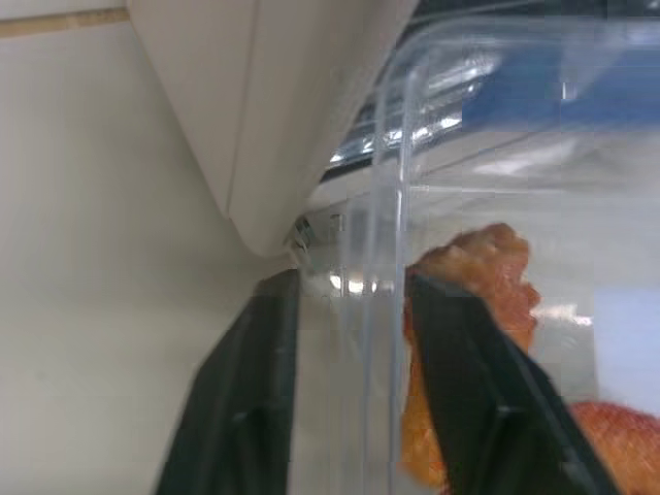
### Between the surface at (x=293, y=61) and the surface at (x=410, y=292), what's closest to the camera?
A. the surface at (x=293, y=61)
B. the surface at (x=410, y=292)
A. the surface at (x=293, y=61)

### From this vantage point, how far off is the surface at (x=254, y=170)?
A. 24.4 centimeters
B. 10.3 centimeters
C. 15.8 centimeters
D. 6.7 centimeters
B. 10.3 centimeters

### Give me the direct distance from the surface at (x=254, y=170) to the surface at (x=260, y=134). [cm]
1.3 centimeters

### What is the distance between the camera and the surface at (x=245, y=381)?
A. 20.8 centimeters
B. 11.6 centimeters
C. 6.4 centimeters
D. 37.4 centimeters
C. 6.4 centimeters

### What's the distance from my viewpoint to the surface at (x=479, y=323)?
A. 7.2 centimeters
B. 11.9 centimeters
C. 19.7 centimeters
A. 7.2 centimeters

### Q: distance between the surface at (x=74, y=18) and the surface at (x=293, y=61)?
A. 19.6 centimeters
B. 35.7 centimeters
A. 19.6 centimeters

